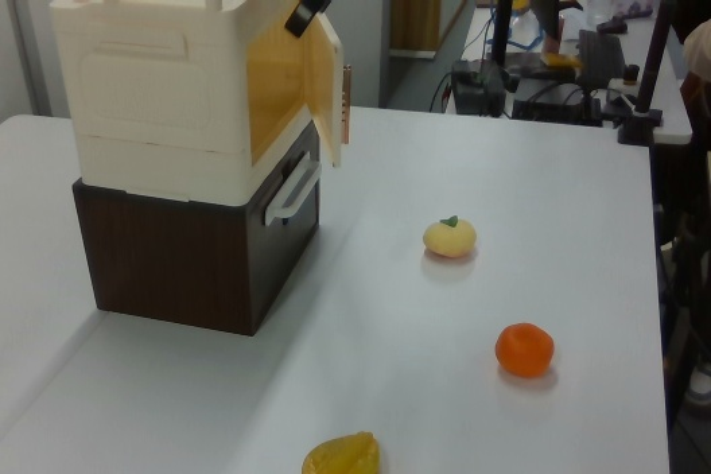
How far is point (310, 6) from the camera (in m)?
0.866
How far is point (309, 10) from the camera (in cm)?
88.5
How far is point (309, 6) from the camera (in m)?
0.866
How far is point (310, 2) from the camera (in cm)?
86.3
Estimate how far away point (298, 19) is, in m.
0.896
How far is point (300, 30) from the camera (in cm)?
90.9
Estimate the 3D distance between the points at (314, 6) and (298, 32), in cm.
4.9
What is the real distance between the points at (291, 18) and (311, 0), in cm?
4.6
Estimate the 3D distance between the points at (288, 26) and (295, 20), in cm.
1.1
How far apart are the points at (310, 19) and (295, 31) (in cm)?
2.1
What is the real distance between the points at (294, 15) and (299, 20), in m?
0.011
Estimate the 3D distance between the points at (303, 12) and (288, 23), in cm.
2.0
